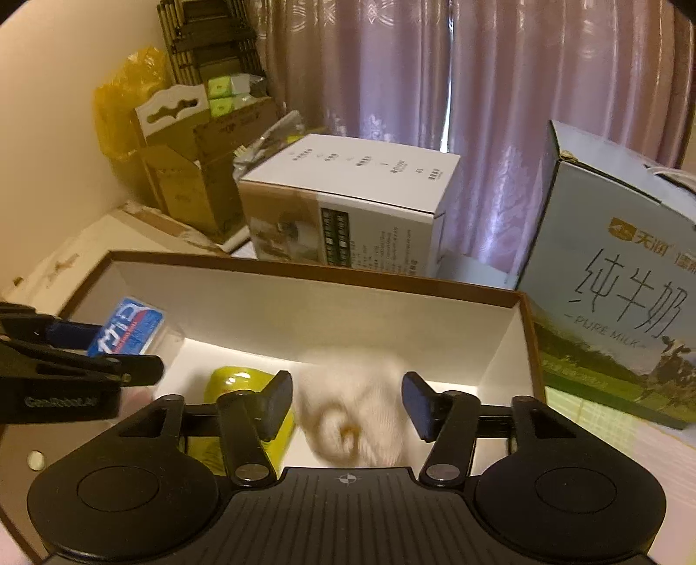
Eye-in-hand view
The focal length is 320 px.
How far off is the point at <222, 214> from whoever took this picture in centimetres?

About 95.2 centimeters.

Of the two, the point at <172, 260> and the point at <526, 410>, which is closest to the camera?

The point at <526, 410>.

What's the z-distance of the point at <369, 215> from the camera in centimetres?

About 24.1 centimeters.

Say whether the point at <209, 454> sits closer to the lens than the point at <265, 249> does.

Yep.

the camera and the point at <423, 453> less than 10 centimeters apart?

Nope.

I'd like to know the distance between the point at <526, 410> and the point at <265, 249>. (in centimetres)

About 29.0 centimeters.

